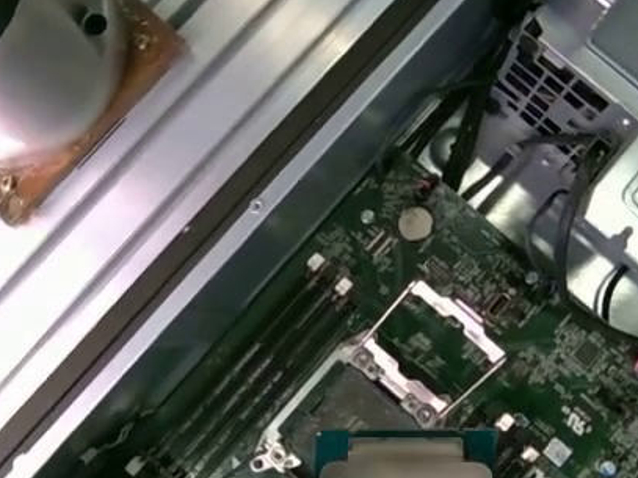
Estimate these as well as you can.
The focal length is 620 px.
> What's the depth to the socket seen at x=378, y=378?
About 34.4cm.
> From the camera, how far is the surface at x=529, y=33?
About 29.4cm.
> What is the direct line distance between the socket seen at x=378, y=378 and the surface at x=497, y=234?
About 10.8cm.
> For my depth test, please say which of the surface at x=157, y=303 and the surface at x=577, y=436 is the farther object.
The surface at x=577, y=436.
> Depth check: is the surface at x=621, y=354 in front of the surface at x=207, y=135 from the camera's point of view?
Yes.
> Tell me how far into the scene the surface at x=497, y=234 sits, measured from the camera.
About 35.6cm.
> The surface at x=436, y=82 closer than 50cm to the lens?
Yes.
